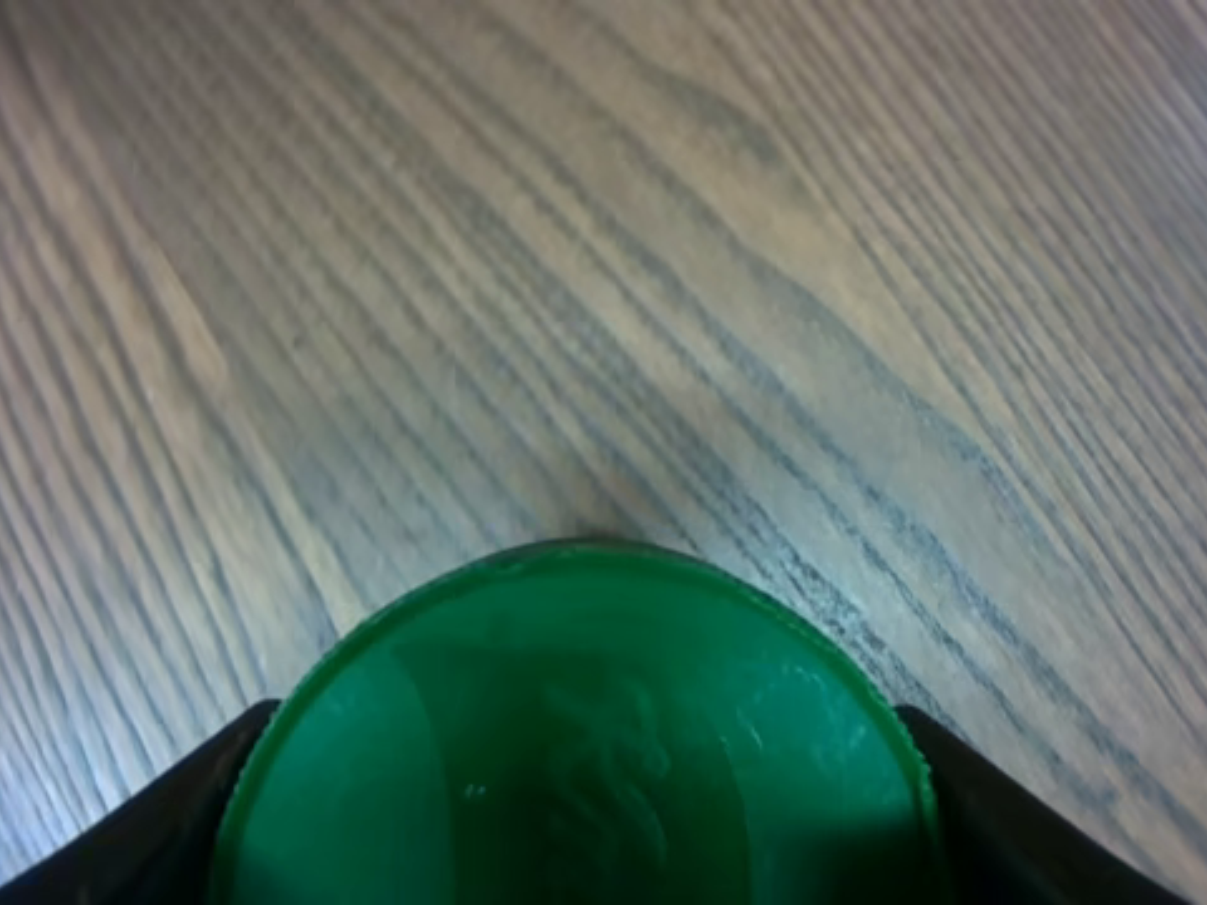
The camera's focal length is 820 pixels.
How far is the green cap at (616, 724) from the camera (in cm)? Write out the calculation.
Real size ≈ 5.5 cm
Opposite edges: (272, 724), (901, 724)
Size in pixels = 901 - 272 = 629 px
Depth = focal length * real size / size in pixels = 820 * 5.5 / 629 = 7.2 cm
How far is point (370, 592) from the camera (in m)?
0.154
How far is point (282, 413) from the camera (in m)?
0.159
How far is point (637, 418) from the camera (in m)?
0.160
